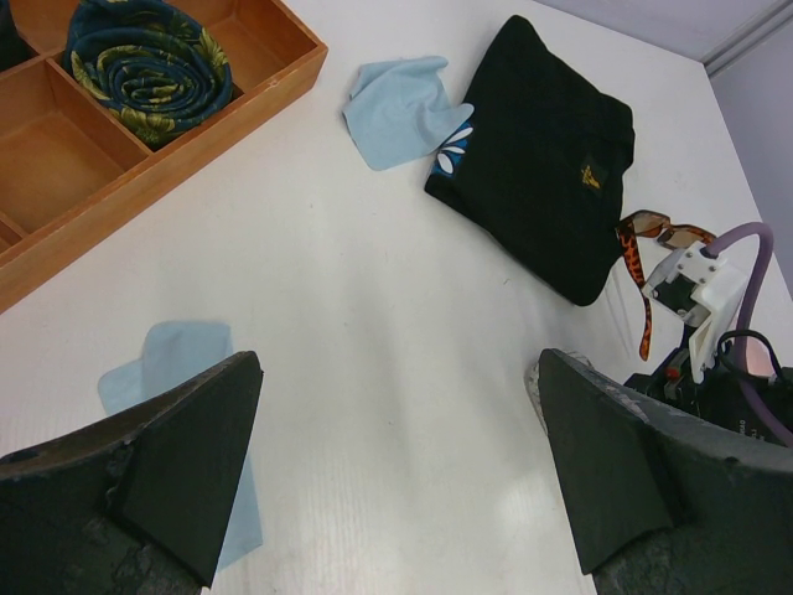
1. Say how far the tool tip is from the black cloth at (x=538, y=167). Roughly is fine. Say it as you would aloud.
Thirty-nine centimetres.
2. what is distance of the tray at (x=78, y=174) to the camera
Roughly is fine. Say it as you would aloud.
Thirty-one centimetres.
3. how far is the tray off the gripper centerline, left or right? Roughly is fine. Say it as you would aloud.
Left twenty-one centimetres.
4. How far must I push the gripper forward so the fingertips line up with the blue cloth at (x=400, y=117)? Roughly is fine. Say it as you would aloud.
Thirty-four centimetres.
